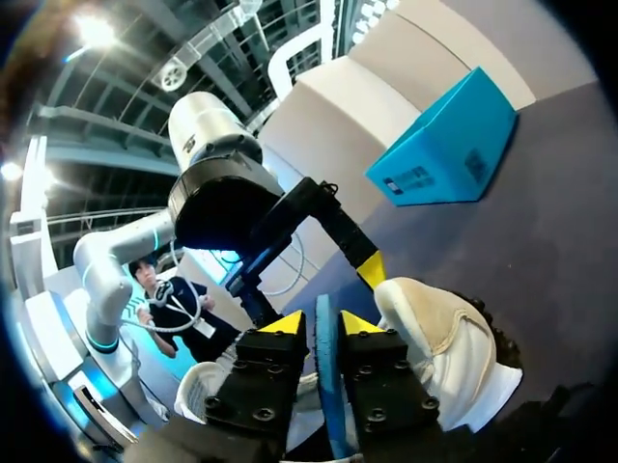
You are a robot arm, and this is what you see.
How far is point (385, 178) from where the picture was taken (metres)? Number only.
0.490
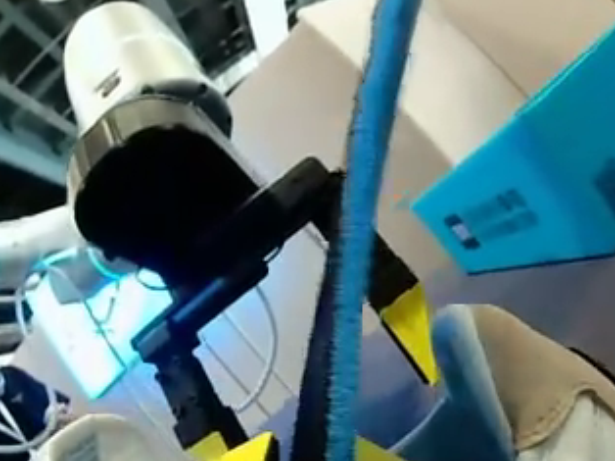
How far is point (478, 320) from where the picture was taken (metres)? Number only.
0.096
